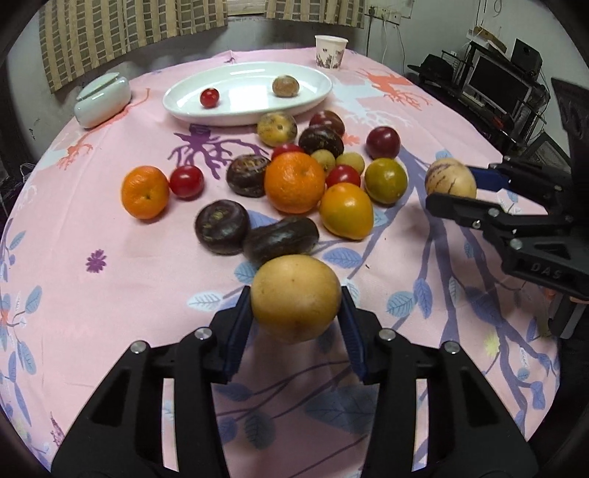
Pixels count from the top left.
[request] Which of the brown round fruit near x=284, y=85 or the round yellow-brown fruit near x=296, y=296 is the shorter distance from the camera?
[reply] round yellow-brown fruit
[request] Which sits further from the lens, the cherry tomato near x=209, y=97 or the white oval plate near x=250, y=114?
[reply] cherry tomato
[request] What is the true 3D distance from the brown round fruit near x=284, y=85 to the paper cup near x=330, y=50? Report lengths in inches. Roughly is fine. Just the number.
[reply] 8
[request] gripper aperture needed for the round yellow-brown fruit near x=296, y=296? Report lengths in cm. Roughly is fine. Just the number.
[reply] 4
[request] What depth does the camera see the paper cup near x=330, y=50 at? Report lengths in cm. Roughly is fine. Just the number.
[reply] 36
